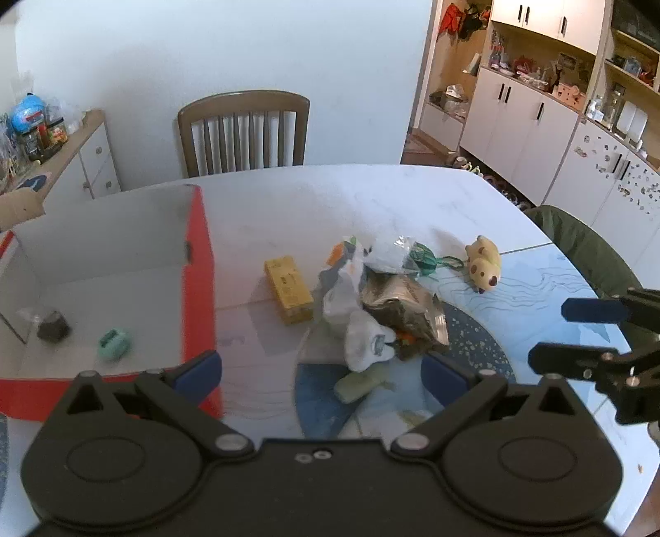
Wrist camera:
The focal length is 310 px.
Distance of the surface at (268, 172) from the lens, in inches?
20.7 in

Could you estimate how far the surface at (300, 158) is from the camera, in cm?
105.5 cm

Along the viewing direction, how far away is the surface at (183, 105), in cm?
88.8 cm

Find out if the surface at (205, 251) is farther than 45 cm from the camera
No

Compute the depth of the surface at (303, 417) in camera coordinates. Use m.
0.252 m

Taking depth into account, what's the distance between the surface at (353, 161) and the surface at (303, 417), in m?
1.265 m

